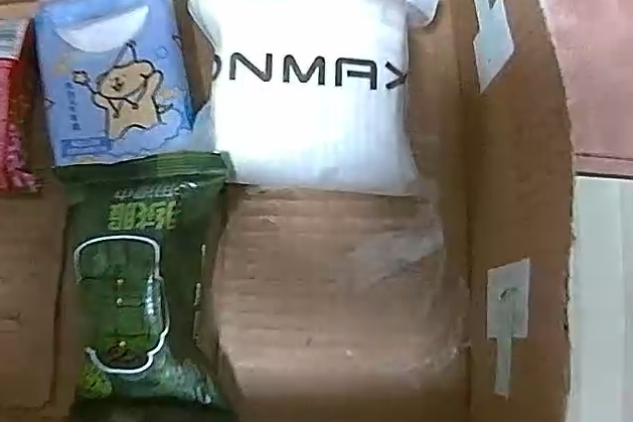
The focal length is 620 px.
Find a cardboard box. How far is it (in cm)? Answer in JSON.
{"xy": [351, 315], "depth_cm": 27.1}
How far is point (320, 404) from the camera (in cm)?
26.6
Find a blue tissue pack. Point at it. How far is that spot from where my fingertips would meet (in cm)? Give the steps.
Where the fingertips would meet: pixel (230, 418), depth ≈ 12.9 cm
Blue tissue pack: pixel (111, 60), depth ≈ 28.2 cm
Ahead = object depth − fingertip depth = 28.2 − 12.9 = 15.3 cm
Right of the fingertips ≈ -5.5 cm
Down from the fingertips ≈ -12.5 cm
Total distance = √(ahead² + right² + down²) = √(15.3² + (-5.5)² + (-12.5)²) = 20.5 cm
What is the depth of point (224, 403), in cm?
25.4
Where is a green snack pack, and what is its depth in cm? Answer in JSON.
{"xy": [139, 216], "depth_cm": 24.1}
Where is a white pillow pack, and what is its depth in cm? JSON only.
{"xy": [312, 56], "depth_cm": 23.6}
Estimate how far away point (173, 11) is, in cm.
28.4
